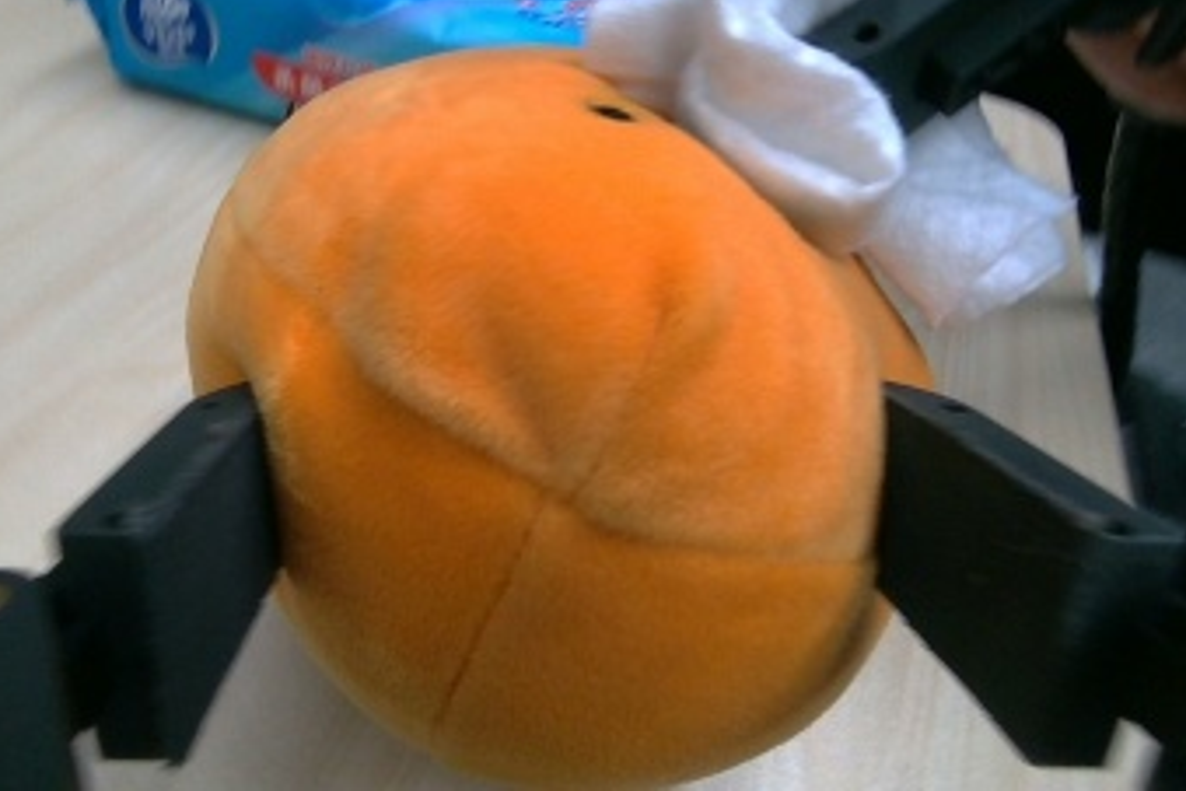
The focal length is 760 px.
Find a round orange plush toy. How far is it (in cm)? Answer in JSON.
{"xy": [558, 355], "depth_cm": 7.0}
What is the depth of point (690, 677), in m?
0.075
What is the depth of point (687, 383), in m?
0.070
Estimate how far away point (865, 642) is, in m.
0.086
